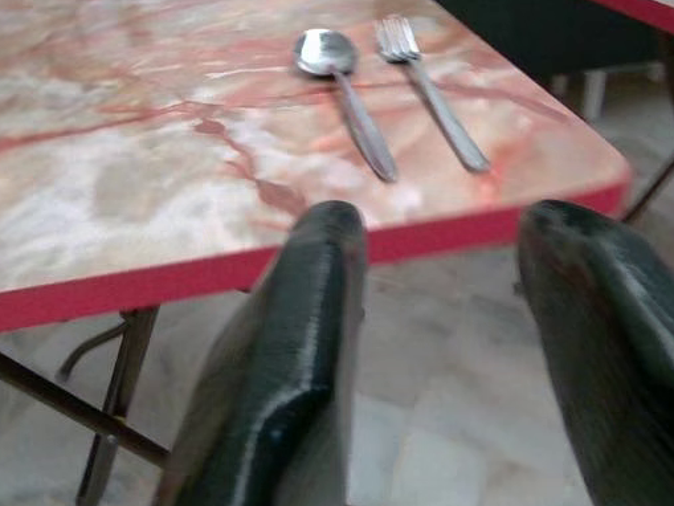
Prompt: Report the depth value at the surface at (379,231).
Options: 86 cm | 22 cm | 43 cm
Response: 22 cm

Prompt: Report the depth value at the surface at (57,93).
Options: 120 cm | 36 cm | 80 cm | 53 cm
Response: 36 cm

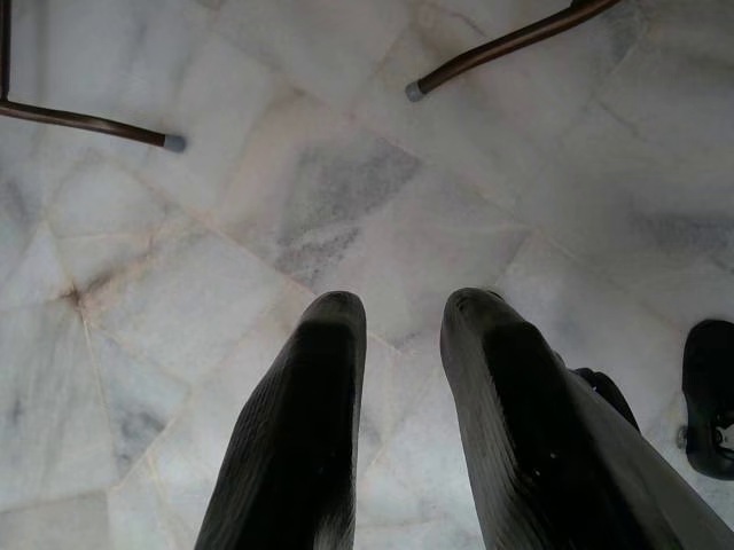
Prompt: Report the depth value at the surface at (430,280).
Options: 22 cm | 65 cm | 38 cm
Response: 65 cm

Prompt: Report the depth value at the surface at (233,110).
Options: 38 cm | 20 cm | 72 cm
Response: 72 cm

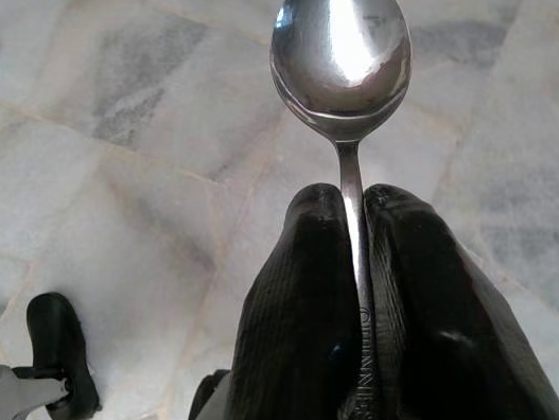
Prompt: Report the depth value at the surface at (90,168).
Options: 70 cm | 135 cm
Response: 70 cm

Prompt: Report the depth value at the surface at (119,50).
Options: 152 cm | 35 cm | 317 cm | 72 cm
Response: 72 cm

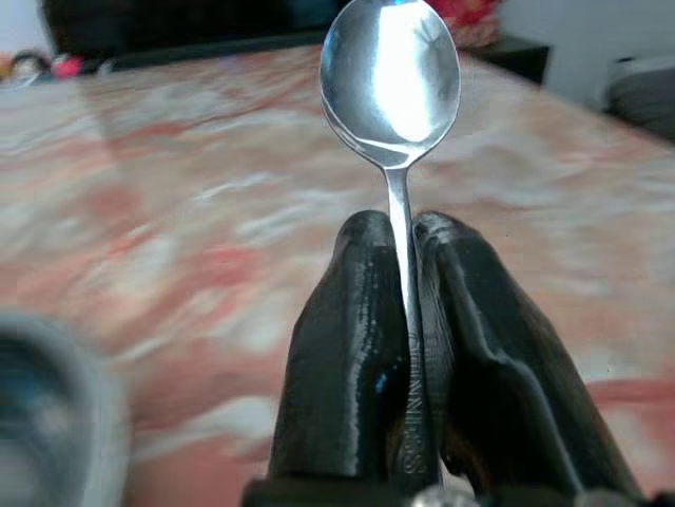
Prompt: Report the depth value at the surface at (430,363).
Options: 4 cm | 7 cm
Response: 7 cm

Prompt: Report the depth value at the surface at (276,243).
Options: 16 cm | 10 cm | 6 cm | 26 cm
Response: 26 cm

